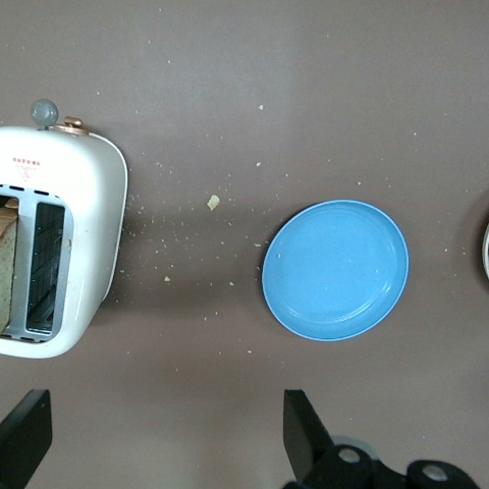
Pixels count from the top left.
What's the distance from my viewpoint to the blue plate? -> 54.2 centimeters
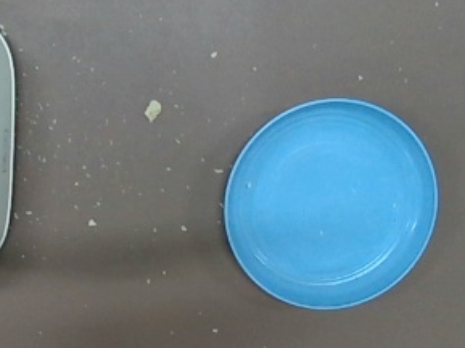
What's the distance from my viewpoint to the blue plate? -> 59.3 centimeters
